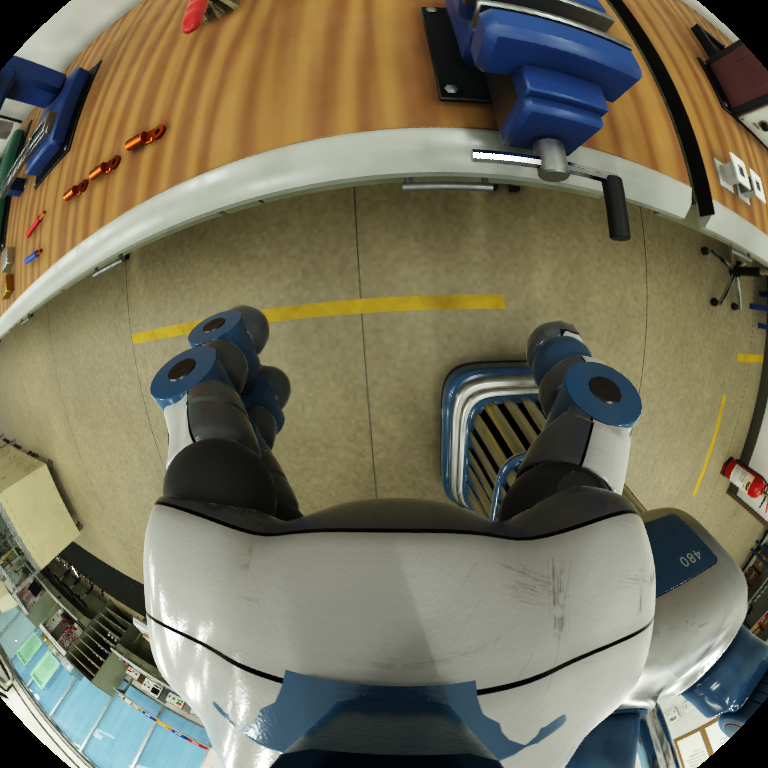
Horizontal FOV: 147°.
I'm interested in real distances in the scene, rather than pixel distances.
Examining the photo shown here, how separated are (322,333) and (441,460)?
0.632 meters

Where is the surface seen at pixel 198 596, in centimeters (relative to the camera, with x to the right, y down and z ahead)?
(-2.7, 3.1, 3.0)

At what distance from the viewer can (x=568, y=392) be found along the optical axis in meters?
0.070

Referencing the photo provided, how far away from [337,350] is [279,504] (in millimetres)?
1000

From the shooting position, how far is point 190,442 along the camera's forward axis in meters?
0.052

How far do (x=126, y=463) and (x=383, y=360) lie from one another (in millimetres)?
1766

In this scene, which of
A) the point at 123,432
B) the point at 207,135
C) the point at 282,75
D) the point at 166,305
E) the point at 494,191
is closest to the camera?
the point at 282,75

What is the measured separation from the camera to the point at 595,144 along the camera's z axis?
0.162m

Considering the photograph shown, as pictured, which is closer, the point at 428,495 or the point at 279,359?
the point at 279,359

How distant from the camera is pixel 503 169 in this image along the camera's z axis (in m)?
0.199

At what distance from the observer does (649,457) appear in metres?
1.065

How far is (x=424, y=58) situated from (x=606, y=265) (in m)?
1.109

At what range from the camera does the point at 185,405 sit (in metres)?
0.062

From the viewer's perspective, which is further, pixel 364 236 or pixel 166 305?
pixel 166 305

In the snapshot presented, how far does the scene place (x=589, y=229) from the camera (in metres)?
0.843

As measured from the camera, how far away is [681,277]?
82.1 cm

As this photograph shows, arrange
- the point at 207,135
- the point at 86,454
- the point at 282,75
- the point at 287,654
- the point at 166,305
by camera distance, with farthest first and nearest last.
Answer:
the point at 86,454 > the point at 166,305 > the point at 207,135 > the point at 282,75 > the point at 287,654

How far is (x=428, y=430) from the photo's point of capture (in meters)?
1.110

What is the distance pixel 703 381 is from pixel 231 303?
7.592 feet

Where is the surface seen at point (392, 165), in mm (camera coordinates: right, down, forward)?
(7, -185, 206)

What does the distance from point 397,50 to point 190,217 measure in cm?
26.8

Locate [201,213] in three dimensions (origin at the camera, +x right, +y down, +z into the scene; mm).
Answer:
(-186, -174, 230)
